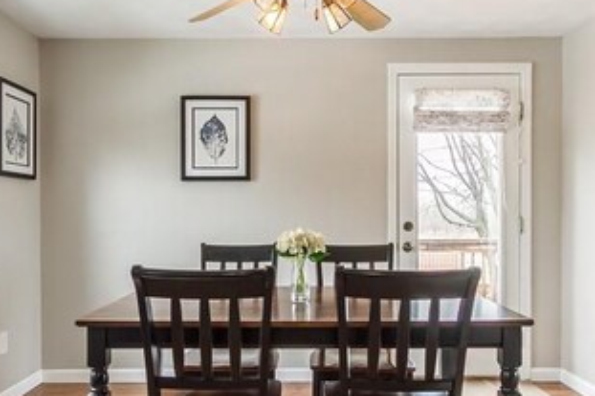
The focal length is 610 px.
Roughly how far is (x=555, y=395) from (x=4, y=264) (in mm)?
3495

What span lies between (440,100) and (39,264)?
9.65 ft

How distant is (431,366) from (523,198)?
258 cm

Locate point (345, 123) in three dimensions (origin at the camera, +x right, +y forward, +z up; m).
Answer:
(0.33, 4.22, 0.50)

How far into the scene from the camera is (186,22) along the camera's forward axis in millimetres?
3826

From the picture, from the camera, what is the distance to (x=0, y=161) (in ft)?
11.7

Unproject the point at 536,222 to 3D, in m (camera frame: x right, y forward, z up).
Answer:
(1.63, 4.20, -0.17)

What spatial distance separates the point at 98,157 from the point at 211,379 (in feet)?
8.70

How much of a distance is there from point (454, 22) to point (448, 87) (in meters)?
0.50

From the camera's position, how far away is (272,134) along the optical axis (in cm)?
421

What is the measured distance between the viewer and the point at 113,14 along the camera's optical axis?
12.1 ft

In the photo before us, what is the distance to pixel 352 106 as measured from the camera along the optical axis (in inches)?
166

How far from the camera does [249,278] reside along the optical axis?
183 centimetres

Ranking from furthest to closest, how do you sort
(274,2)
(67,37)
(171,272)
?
(67,37), (274,2), (171,272)

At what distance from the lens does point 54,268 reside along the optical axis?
415 centimetres

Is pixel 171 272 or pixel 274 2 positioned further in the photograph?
pixel 274 2

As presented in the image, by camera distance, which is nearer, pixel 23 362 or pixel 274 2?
pixel 274 2

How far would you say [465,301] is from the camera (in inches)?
74.2

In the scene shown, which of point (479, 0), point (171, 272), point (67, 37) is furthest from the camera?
point (67, 37)

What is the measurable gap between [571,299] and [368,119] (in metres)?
1.81

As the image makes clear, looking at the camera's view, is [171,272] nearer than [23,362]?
Yes

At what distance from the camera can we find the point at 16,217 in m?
3.81

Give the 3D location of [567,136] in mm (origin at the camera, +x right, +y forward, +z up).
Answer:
(1803, 4143, 404)
